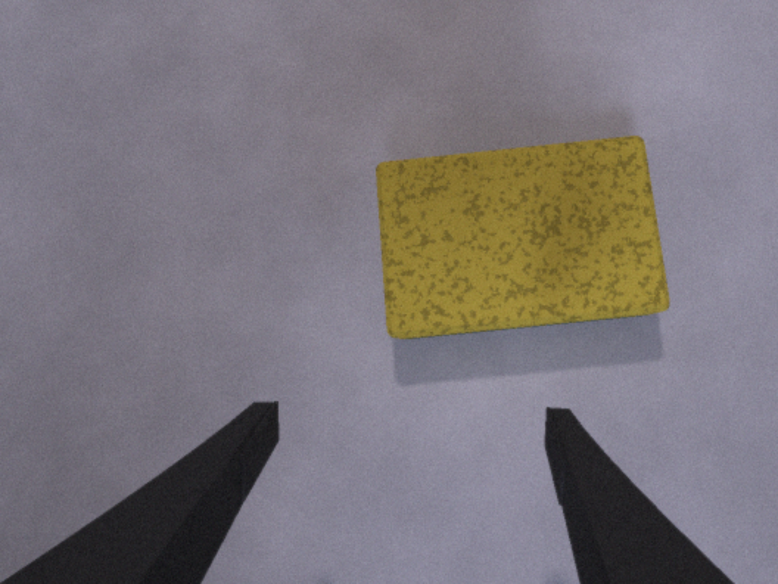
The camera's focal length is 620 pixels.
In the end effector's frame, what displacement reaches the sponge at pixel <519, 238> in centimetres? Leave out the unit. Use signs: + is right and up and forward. [+3.1, +3.2, +6.3]
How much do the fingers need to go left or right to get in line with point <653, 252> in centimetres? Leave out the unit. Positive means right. +7.4
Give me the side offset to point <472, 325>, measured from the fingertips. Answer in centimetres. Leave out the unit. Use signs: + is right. +1.5
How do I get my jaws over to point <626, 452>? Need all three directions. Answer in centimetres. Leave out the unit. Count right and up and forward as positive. [+6.8, -4.2, +5.8]
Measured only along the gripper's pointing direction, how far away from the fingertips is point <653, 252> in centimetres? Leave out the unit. 5.9
